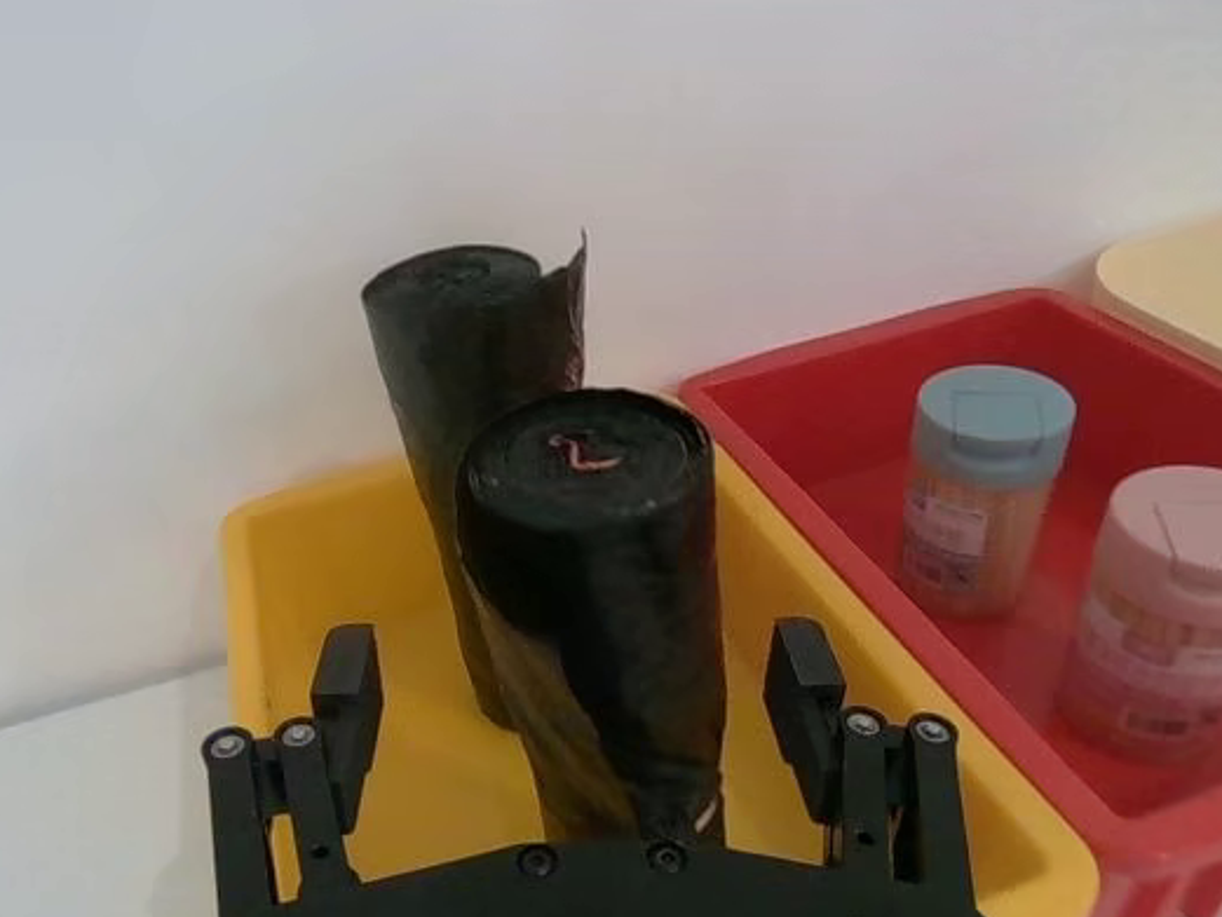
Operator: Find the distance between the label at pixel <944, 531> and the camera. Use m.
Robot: Its depth is about 0.345 meters.
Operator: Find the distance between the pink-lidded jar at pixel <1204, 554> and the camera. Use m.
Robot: Its depth is about 0.259 meters.
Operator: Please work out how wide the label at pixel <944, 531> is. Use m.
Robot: My estimate is 0.029 meters.
